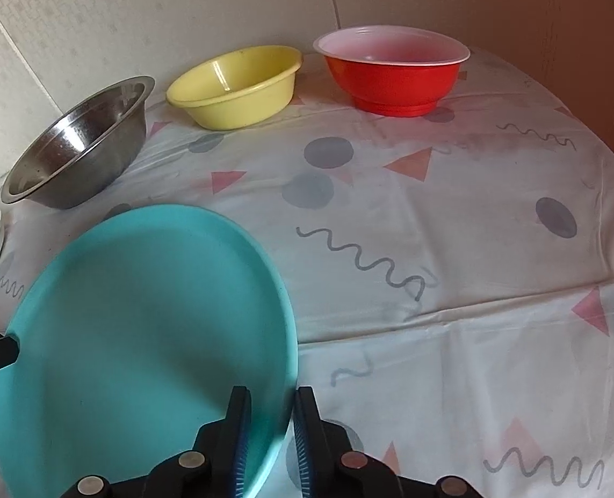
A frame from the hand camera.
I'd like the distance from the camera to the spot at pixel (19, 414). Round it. It's 12 cm away.
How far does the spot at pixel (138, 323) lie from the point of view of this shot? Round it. Somewhere near 15 cm.
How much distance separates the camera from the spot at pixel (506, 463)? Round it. The depth is 9 cm.
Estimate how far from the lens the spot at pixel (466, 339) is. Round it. Maybe 13 cm.
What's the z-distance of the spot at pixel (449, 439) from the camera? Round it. The depth is 10 cm.
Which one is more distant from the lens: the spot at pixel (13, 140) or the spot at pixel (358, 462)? The spot at pixel (13, 140), it's more distant.
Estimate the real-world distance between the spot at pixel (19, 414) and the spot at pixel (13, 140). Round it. It comes to 46 cm.
